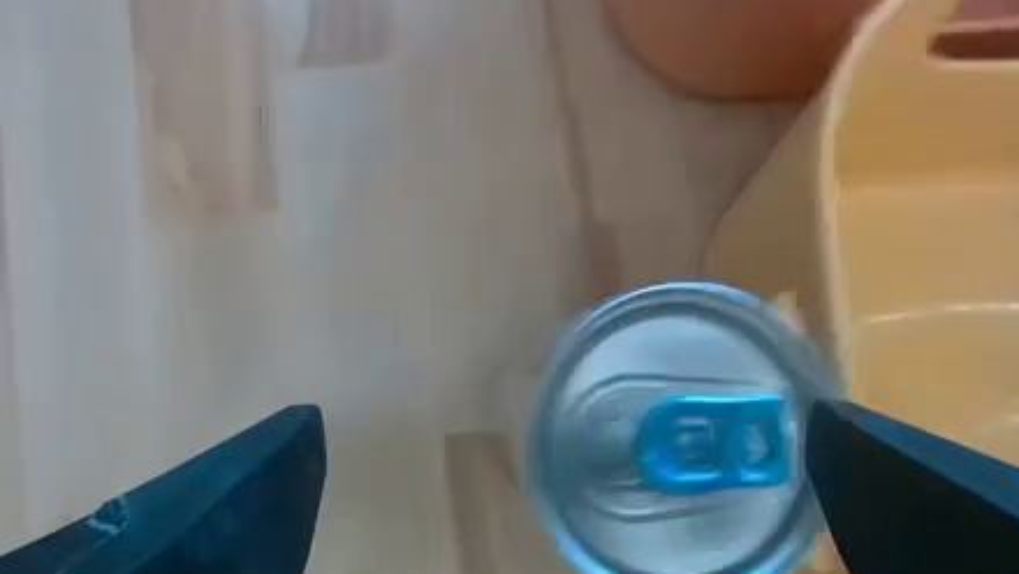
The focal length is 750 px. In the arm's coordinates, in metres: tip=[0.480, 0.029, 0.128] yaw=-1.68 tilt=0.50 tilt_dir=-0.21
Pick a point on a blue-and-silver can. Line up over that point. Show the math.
Blue-and-silver can: pixel (686, 376)
Going straight down, the gripper lands at: (580, 444)
Gap right in the image ≈ 0.017 m
Gap up in the image ≈ 0.010 m
Image right, in the arm's axes = (cos(yaw), sin(yaw)) = (cos(-1.68), sin(-1.68)) = (-0.109, -0.994)
Image up, in the arm's axes = (-sin(yaw), cos(yaw)) = (0.994, -0.109)
Move = gap right × image right + gap up × image up = 0.017 × (-0.109, -0.994) + 0.010 × (0.994, -0.109) = (0.008, -0.018) m
Target = tip + move = (0.480, 0.029) + (0.008, -0.018) = (0.488, 0.011) m
Length of the move = √(0.008² + (-0.018)²) = 0.01970 m
Lined up to begin with (within 0.02 m)? 0.01970 < 0.02, so yes
